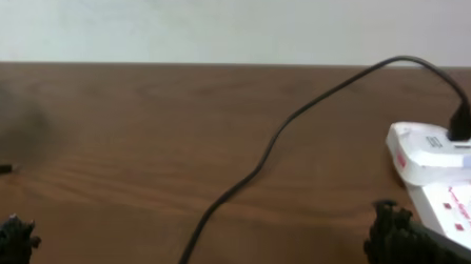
- Please report the left/right offset of the white plug from the gripper. I need it in inches.
- 8 in to the right.
